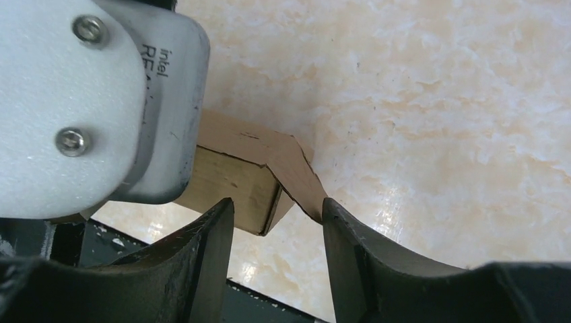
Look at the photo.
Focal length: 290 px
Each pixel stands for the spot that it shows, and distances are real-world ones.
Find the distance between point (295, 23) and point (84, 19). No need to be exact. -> ~34cm
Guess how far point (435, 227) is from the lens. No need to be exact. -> ~33cm
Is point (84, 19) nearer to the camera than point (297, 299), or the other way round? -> Point (84, 19)
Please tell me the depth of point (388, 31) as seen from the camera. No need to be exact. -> ~35cm
